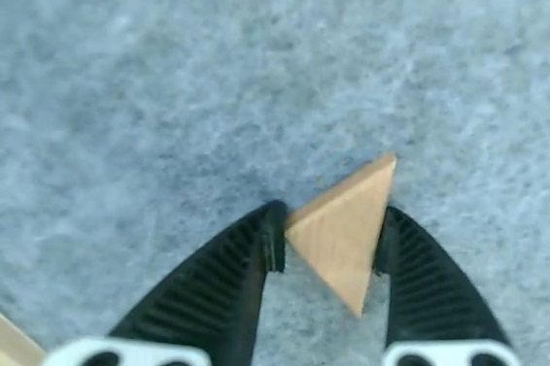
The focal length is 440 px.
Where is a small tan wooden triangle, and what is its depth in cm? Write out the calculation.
Pixel: (333, 232)
Edges: (289, 215), (378, 235)
Apparent size = sqrt((378 - 289)**2 + (235 - 215)**2) = 91 px
Physical size ~ 2.2 cm
Depth = focal length * physical size / apparent size = 440 * 2.2 / 91 = 10.6 cm
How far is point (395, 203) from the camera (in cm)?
10.5
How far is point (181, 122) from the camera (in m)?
0.098
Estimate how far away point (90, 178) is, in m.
0.105
